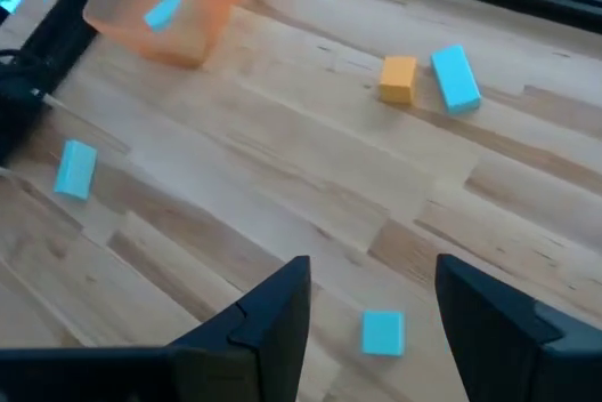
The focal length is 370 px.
The direction the teal block near (455, 78) must move sideways to be horizontally centred in the image is left.
To reach the horizontal middle of the picture, the orange block near (398, 80) must slide left.
